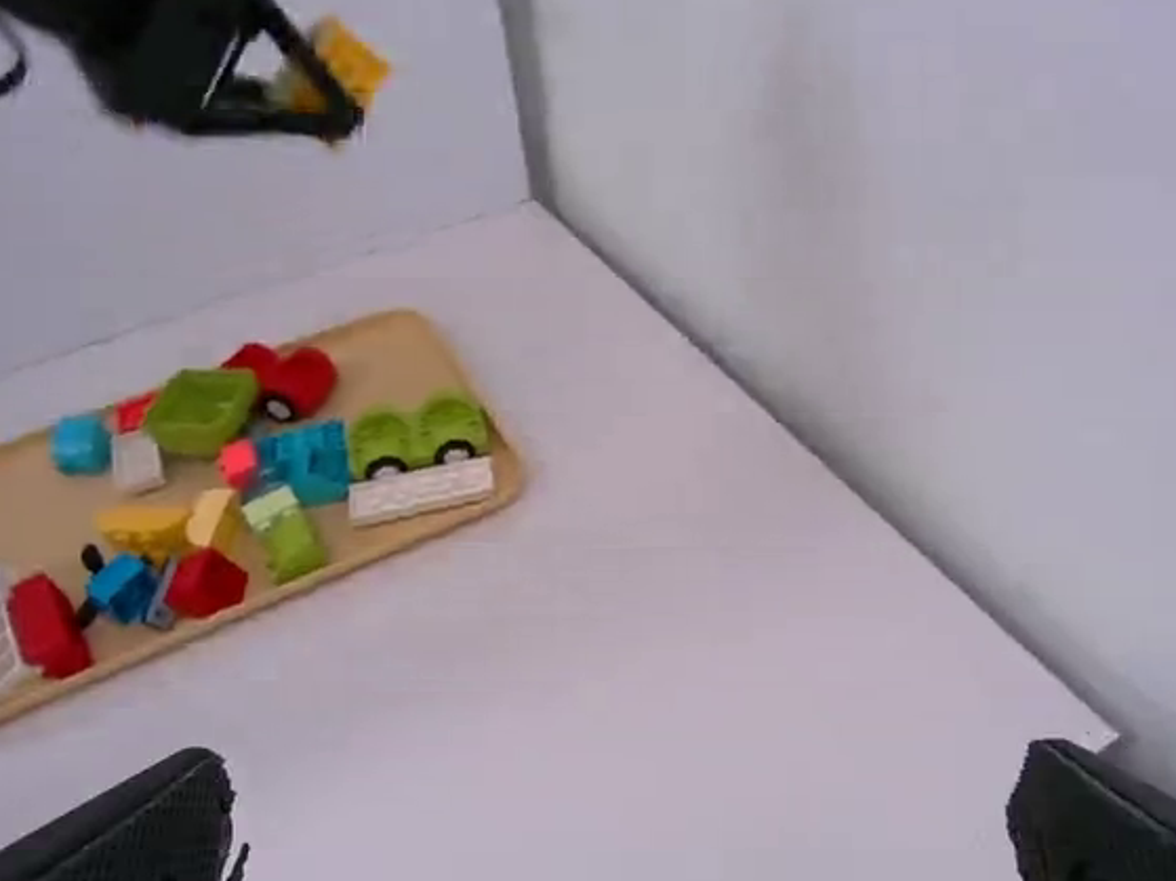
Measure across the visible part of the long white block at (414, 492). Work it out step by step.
True size ≈ 9.6 cm
Opposite edges: (349, 506), (494, 476)
Apparent size = sqrt((494 - 349)^2 + (506 - 476)^2) = 148 px
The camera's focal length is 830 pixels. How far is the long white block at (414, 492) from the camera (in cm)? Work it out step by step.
Distance from the camera = focal length * true size / apparent size = 830 * 9.6 / 148 = 53.8 cm
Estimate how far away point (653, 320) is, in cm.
70.0
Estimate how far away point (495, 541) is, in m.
0.537
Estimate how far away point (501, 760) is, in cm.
43.0
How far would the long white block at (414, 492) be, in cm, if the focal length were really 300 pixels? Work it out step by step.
Distance from the camera = focal length * true size / apparent size = 300 * 9.6 / 148 = 19.5 cm
